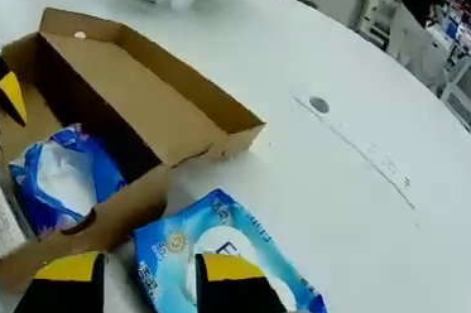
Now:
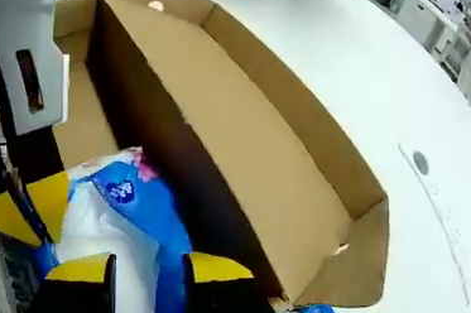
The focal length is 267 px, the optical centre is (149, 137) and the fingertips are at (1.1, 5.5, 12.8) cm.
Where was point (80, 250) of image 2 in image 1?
[51, 187]
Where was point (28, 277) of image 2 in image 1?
[21, 211]
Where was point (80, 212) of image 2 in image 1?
[48, 159]
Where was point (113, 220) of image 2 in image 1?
[68, 161]
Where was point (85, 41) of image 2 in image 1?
[31, 69]
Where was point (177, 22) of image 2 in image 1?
[97, 43]
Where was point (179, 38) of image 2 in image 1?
[101, 55]
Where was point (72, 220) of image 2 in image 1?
[44, 165]
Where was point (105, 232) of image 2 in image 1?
[64, 171]
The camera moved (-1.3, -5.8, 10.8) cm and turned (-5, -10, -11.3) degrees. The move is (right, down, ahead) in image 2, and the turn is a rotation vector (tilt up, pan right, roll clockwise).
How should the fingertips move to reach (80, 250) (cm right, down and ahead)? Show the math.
Match in image 1: (51, 187)
Lens distortion: too large to triangulate
Depth by eye ~ 13.5 cm
Right of the camera ~ -3.8 cm
Down from the camera ~ 6.3 cm
Offset = (right, down, depth) - fingertips = (-3.8, 6.3, 13.5) - (1.1, 5.5, 12.8) = (-4.9, 0.8, 0.7) cm
If I closed now, would that point be between the fingertips? maybe
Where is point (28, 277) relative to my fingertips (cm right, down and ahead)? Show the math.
Match in image 1: (21, 211)
Lens distortion: too large to triangulate
Depth by eye ~ 13.5 cm
Right of the camera ~ -7.4 cm
Down from the camera ~ 8.5 cm
Offset = (right, down, depth) - fingertips = (-7.4, 8.5, 13.5) - (1.1, 5.5, 12.8) = (-8.5, 3.0, 0.7) cm
If I closed now, would that point be between the fingertips? no
